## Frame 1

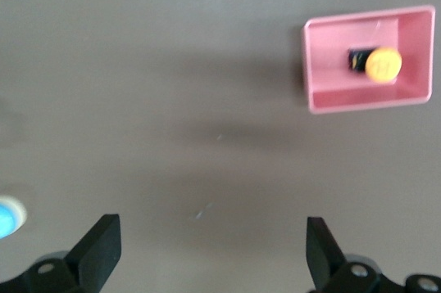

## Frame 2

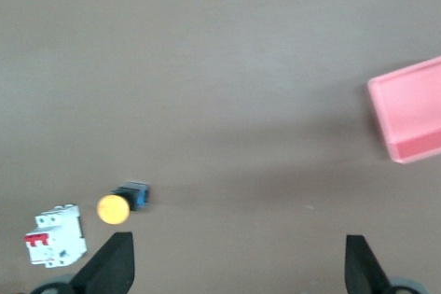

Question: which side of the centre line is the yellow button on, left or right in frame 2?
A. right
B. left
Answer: B

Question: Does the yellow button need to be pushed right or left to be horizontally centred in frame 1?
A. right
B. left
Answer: B

